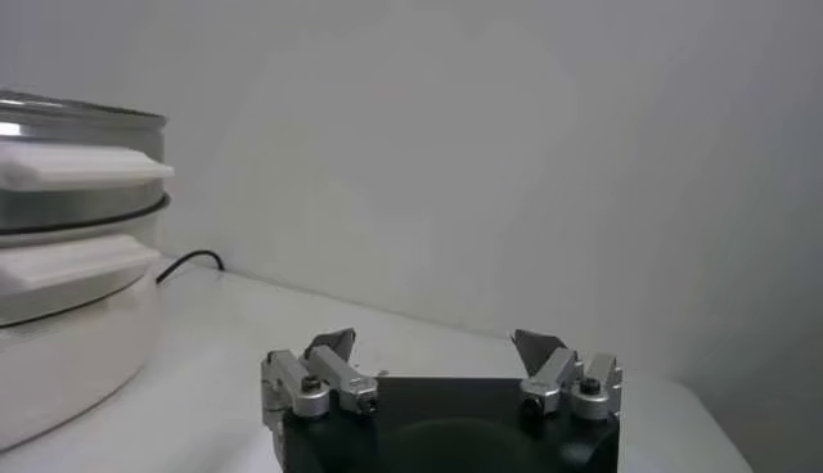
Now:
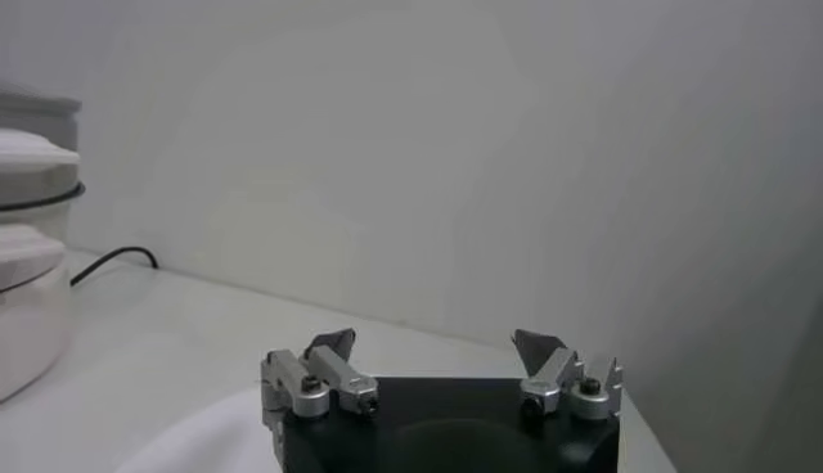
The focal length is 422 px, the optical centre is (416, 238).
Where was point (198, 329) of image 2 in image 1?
[266, 331]
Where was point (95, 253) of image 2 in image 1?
[166, 257]
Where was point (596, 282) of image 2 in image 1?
[663, 285]
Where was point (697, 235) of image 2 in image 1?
[779, 236]
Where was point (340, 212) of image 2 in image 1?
[397, 216]
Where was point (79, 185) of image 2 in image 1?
[164, 196]
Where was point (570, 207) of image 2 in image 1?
[636, 208]
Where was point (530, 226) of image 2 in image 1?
[593, 228]
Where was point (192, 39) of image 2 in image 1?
[254, 50]
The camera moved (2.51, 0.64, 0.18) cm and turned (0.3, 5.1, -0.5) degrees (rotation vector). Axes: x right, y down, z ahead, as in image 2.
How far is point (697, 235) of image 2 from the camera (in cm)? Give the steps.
Match in image 1: (779, 236)
Lens distortion: small
Without the rotation = (779, 236) rotated by (-0.3, -5.1, 0.5) degrees = (718, 241)
Parallax in x = 718 − 697 = 21 px
Pixels from centre = 718 − 416 = 302 px
Depth = (focal length × move right − pixels from centre × move ahead) / parallax = (422 × 2.51 − 302 × 0.18) / 21 = (1059.22 − 54.36) / 21 = 1004.86 / 21 = 47.9 cm
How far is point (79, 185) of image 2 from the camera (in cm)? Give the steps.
Match in image 1: (164, 196)
Lens distortion: small
Without the rotation = (164, 196) rotated by (-0.3, -5.1, 0.5) degrees = (111, 193)
Parallax in x = 111 − 79 = 32 px
Pixels from centre = 111 − 416 = -305 px
Depth = (focal length × move right − pixels from centre × move ahead) / parallax = (422 × 2.51 − (-305) × 0.18) / 32 = (1059.22 − (-54.9)) / 32 = 1114.12 / 32 = 34.8 cm
